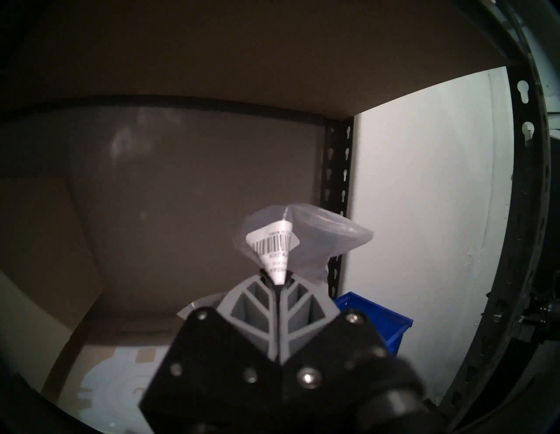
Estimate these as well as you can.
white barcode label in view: true
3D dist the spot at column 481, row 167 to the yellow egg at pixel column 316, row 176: not in view
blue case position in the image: column 379, row 315
